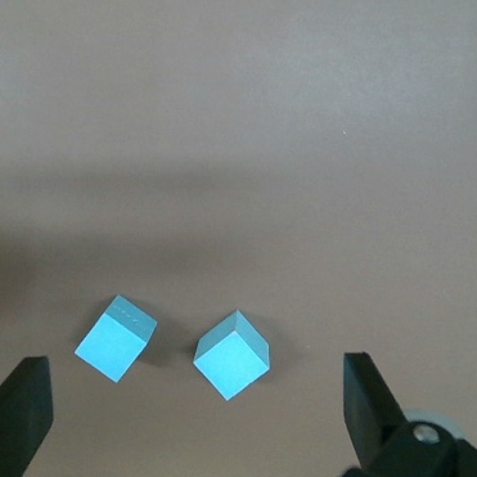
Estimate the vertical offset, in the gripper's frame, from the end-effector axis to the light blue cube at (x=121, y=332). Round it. down by 15 cm
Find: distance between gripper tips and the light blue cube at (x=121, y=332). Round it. 41 cm
